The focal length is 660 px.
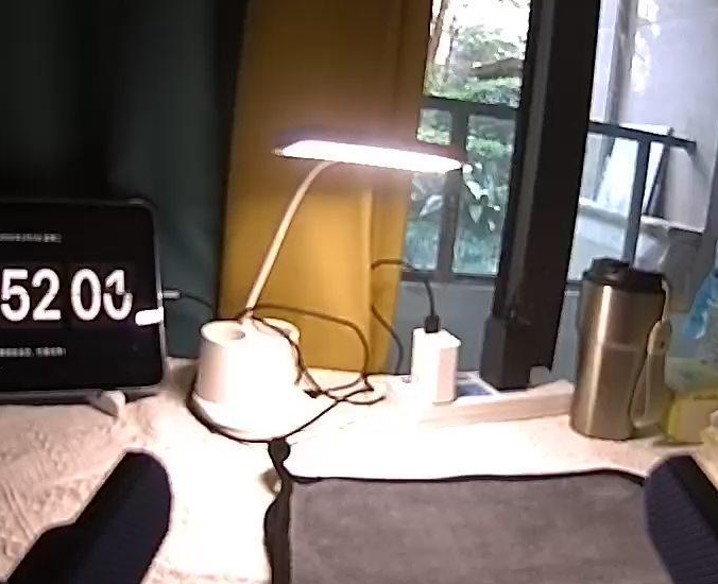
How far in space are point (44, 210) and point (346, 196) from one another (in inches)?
11.22

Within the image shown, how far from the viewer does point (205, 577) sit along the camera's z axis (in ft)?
1.157

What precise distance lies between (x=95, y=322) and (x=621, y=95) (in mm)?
2774

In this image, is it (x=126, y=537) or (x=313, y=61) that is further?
(x=313, y=61)

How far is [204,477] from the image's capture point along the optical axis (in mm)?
462

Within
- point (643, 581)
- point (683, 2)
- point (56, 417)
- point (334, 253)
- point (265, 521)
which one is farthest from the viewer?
point (683, 2)

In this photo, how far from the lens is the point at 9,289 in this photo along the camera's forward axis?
0.524 m

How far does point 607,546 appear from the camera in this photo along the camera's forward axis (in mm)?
394

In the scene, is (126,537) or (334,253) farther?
(334,253)

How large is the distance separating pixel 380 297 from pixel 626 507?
1.016ft

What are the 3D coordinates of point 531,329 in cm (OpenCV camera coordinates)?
(16.8, 3.7, 61.9)

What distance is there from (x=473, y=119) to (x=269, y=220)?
1786 mm

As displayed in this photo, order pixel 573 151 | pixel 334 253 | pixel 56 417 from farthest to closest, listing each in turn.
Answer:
pixel 573 151 > pixel 334 253 > pixel 56 417

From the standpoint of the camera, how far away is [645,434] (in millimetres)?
594

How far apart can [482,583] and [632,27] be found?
2884mm

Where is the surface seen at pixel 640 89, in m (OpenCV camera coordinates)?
(1.253, -0.910, 2.626)

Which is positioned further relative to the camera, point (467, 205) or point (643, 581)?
point (467, 205)

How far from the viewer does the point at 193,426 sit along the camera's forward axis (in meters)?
0.541

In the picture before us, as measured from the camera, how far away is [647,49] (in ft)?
8.386

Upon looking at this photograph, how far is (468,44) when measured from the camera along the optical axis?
2329 mm

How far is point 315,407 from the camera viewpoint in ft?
1.955

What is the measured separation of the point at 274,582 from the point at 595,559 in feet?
0.666

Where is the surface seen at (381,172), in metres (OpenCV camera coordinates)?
(0.020, -0.110, 0.592)
